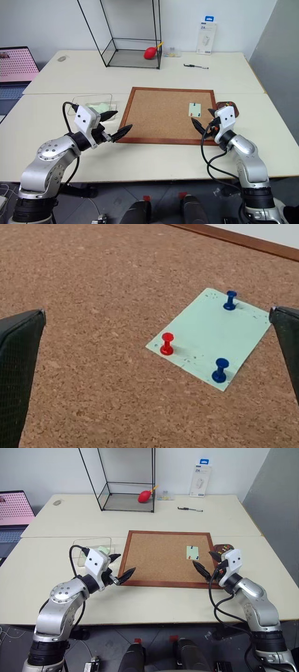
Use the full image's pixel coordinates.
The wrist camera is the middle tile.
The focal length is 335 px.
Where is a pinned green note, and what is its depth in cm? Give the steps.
Position in the image: (211, 337)
Edge pixels: (179, 314), (249, 355)
Size in the image = √((249 - 179)² + (355 - 314)²) = 81 px
Physical size ≈ 4.9 cm
Depth = focal length × physical size / size in the image = 335 × 4.9 / 81 = 20.3 cm
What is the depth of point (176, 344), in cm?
19.7
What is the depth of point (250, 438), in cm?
15.0
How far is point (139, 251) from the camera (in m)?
0.282
